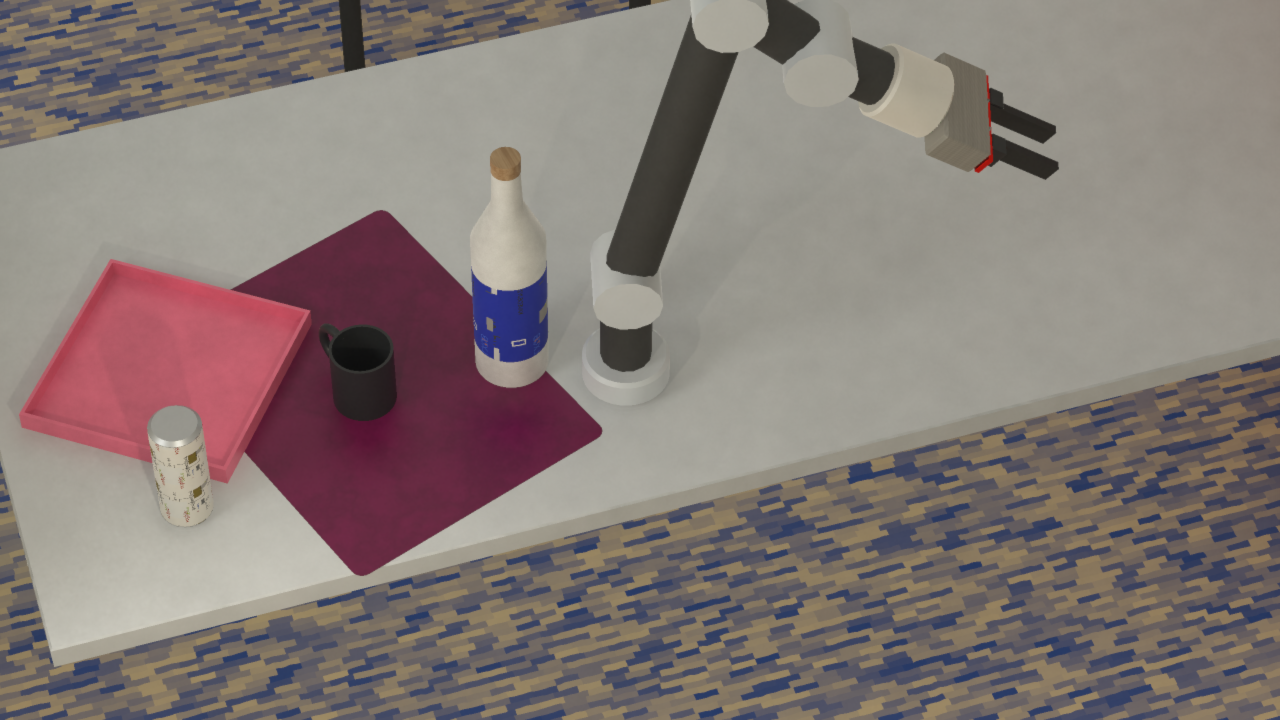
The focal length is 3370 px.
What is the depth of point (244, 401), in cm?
345.1
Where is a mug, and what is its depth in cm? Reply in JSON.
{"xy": [360, 370], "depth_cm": 347.4}
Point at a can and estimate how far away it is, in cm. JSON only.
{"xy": [180, 465], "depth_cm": 327.0}
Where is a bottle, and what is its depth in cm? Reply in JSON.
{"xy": [509, 281], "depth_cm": 334.5}
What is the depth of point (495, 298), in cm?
336.8
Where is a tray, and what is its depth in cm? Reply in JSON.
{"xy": [165, 362], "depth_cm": 348.4}
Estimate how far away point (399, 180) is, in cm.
366.0
